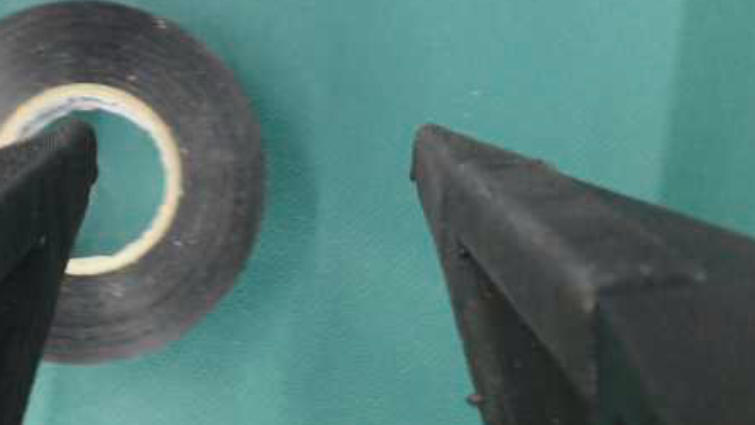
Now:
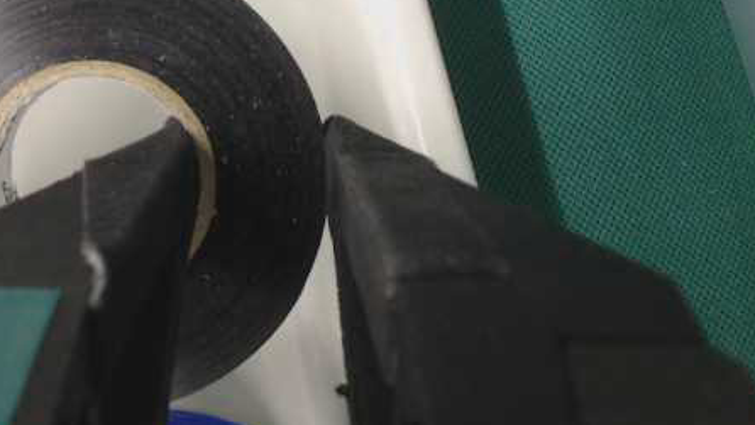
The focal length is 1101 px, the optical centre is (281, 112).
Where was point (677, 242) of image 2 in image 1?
out of view
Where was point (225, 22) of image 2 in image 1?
moved
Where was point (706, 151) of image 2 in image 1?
out of view
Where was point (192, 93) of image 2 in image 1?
moved
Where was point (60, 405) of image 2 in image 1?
on the gripper
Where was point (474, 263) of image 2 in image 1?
on the gripper
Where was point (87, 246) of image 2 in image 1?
on the gripper
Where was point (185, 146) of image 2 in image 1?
on the gripper
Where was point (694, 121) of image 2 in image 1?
out of view
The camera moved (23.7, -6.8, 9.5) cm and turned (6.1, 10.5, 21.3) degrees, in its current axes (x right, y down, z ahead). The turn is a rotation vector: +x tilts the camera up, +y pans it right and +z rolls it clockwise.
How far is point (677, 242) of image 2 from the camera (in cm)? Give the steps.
In image 1: out of view, so can't triangulate
Depth ≈ 23.2 cm
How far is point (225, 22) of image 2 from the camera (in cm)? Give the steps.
In image 1: it moved, so can't triangulate
Depth ≈ 15.6 cm
